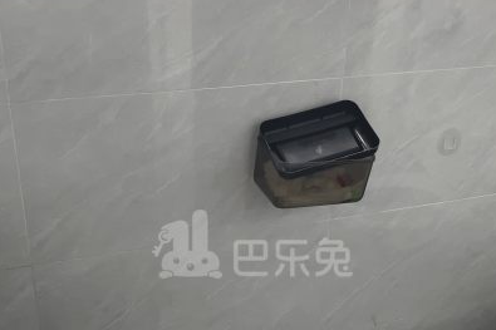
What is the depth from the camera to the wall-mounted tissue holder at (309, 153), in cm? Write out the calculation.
Edge pixels: (255, 152), (377, 152)
True size across the line of sight ~ 22.9 cm
Size in the image = 377 - 255 = 122 px
Focal length ~ 670 px
Distance = focal length * true size / size in the image = 670 * 22.9 / 122 = 125.8 cm
